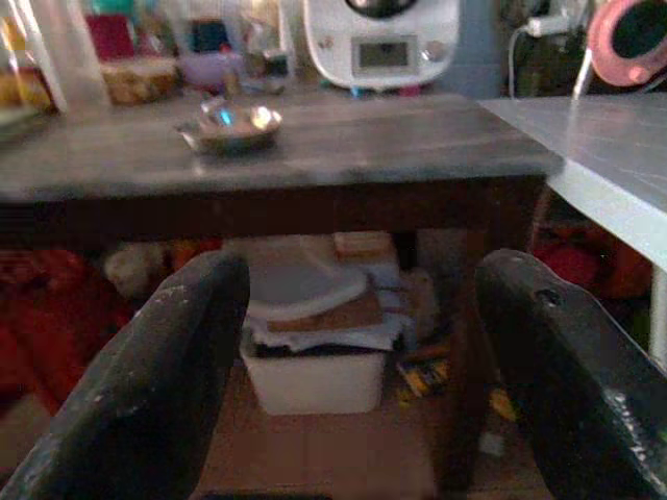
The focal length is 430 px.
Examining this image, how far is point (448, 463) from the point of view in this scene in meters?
0.792

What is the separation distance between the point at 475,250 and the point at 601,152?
175 mm

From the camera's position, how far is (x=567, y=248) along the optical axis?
3.039ft

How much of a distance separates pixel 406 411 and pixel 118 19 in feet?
3.544

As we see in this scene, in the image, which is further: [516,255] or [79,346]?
[79,346]

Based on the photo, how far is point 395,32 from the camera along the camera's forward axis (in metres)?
0.774

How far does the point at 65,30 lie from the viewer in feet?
2.218

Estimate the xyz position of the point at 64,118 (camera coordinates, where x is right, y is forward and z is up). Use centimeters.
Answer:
(-47.6, 73.7, 23.0)

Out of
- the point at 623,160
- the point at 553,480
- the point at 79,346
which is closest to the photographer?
the point at 553,480

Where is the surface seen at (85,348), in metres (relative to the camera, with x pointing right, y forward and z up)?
(-0.447, 0.753, -0.177)

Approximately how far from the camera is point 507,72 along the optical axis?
3.271ft

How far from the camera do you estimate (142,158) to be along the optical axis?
0.504m

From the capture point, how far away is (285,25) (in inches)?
36.48

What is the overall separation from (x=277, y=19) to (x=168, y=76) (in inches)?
11.02

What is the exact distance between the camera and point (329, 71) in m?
0.781

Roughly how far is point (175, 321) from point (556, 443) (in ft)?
0.209

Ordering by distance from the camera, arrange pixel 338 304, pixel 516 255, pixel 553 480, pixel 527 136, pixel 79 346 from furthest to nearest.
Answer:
pixel 338 304 → pixel 79 346 → pixel 527 136 → pixel 516 255 → pixel 553 480

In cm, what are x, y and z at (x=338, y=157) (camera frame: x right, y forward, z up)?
(0.2, 47.8, 10.3)

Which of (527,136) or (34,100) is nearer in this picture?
(527,136)

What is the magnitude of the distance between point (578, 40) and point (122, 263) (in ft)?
3.431

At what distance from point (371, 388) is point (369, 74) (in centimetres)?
65.8

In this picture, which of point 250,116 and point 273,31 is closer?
point 250,116

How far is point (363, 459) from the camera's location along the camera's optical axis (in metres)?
0.913
